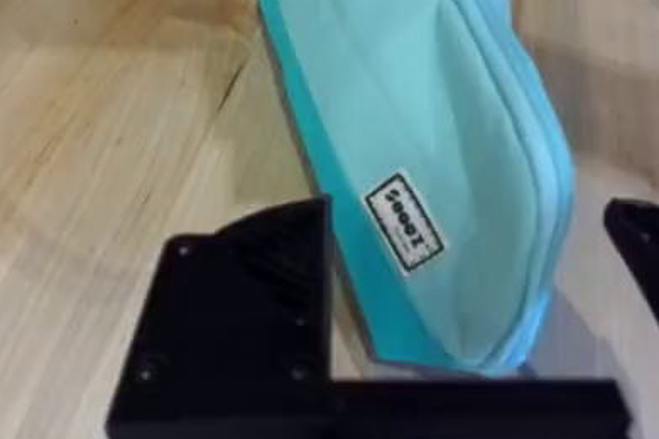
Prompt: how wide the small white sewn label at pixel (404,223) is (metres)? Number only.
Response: 0.019

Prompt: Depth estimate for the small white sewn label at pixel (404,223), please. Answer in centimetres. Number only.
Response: 21.7

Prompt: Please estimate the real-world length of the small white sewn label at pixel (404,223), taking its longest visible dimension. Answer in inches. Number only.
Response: 1.3

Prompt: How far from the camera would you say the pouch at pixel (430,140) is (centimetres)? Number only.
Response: 21.6

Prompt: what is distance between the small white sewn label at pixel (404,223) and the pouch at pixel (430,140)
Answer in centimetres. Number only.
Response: 3.0

